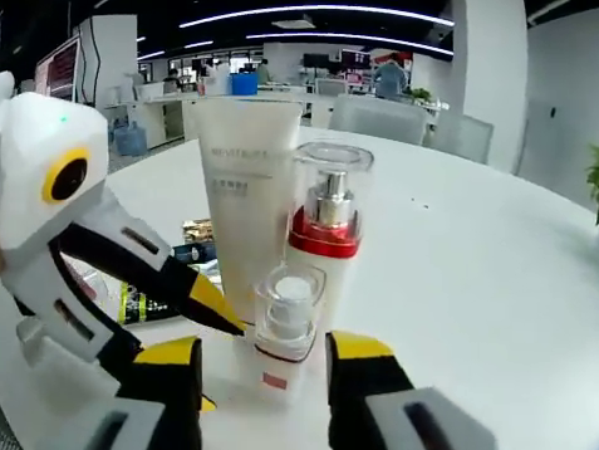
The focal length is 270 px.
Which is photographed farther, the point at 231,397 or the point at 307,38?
the point at 307,38

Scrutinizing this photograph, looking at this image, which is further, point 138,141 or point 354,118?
point 138,141

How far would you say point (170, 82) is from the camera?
3193 millimetres

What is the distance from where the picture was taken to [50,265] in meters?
0.085

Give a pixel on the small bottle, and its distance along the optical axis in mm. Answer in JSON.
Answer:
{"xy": [286, 327], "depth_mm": 110}

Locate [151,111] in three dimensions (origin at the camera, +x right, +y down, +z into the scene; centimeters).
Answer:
(-202.0, -160.0, 300.4)

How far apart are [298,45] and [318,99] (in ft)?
11.785

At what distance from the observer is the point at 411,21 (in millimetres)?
3672

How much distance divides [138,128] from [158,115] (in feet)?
1.411

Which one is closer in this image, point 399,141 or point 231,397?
point 231,397

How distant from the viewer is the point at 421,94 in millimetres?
4180

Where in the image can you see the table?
[495, 296]

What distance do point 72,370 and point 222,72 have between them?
10.034 feet

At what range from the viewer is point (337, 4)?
334.1 cm

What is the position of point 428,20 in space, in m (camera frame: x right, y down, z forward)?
(2.474, -3.546, 3.216)

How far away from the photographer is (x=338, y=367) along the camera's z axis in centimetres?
7.8

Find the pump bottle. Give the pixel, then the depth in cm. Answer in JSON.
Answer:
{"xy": [328, 233], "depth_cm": 12.9}

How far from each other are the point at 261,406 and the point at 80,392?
153 mm

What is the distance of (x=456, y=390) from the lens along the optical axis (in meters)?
0.166

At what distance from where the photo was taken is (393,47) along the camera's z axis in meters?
4.571
